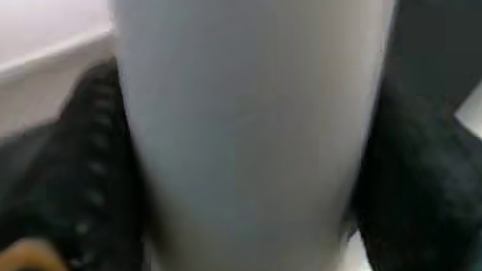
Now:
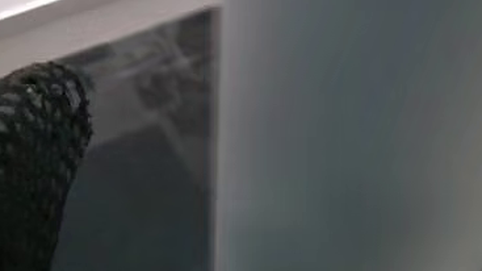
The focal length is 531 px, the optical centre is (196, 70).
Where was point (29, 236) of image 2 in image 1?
on the gripper
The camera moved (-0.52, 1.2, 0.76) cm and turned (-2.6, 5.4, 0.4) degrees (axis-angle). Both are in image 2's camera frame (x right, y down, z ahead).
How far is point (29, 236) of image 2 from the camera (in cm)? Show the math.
Same point in image 1: it moves with the camera, so can't triangulate
Estimated depth ≈ 7.1 cm
